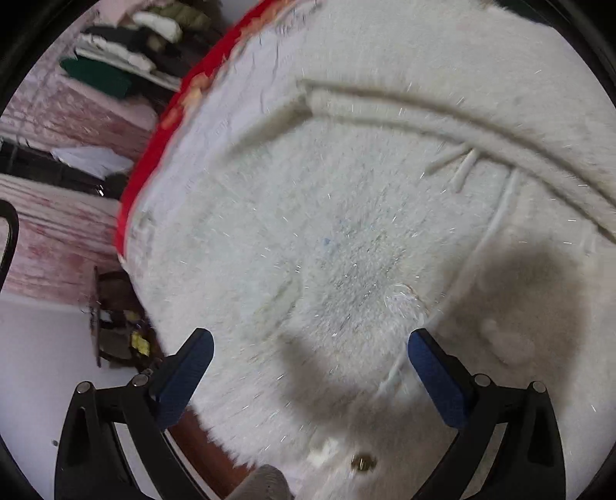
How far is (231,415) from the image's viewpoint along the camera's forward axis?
16.6 centimetres

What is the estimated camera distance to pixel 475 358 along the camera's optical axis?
0.09m

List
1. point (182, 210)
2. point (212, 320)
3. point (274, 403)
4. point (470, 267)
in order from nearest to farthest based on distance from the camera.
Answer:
point (470, 267) → point (274, 403) → point (212, 320) → point (182, 210)

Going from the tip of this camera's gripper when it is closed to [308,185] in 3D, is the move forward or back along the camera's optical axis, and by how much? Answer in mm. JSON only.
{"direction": "forward", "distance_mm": 38}

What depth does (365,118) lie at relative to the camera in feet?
0.49

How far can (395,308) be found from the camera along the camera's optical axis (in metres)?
0.12

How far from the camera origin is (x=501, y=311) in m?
0.09

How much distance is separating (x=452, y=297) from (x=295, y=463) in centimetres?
15.2

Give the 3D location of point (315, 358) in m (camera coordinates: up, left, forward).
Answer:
(-0.059, -0.007, 0.138)

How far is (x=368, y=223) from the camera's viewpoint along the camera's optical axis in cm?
14.1

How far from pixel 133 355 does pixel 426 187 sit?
1.95m

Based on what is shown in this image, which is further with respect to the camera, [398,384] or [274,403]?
[274,403]

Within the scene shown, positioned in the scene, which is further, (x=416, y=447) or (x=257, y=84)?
(x=257, y=84)

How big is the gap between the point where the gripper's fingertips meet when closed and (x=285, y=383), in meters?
0.05

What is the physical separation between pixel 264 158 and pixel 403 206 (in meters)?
0.13

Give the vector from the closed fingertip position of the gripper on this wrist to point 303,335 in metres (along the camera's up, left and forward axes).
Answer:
(-0.011, 0.001, 0.016)

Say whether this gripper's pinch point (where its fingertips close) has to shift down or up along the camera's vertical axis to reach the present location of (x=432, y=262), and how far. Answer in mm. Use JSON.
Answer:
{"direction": "up", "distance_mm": 35}

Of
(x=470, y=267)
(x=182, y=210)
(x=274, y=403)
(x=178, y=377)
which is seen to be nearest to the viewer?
(x=178, y=377)

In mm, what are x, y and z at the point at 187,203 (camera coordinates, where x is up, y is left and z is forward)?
(73, 144, 262)

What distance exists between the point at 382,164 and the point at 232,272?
14.2 centimetres

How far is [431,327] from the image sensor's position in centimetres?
11.1

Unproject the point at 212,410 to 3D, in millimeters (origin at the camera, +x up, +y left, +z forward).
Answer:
(-139, 87, 180)

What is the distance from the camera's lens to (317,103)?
0.583ft

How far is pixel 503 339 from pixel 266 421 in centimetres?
16.4

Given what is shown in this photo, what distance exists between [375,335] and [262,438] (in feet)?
0.40

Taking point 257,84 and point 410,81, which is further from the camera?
point 257,84

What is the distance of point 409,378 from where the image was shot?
0.352ft
